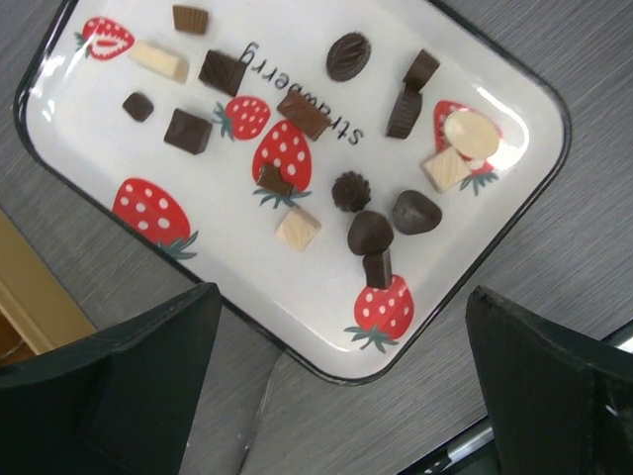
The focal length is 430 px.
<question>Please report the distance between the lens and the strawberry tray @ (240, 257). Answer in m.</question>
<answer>~0.344 m</answer>
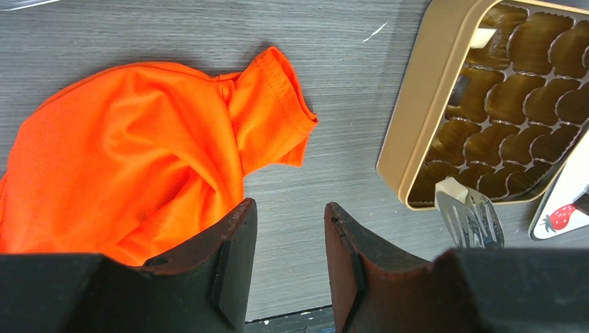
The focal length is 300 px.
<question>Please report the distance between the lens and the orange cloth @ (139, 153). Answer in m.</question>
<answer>~0.224 m</answer>
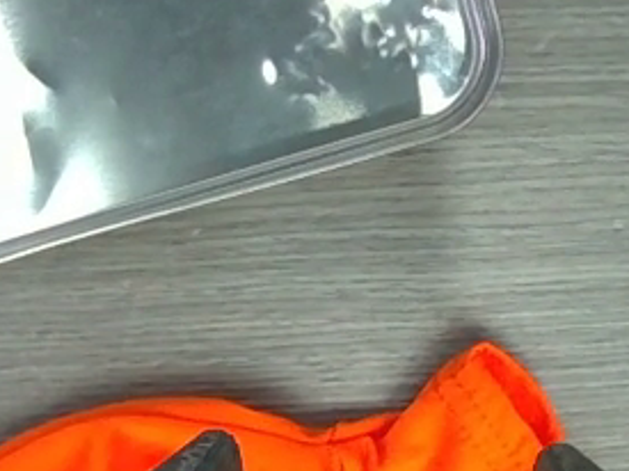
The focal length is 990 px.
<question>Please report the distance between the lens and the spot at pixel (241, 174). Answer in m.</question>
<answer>~0.250 m</answer>
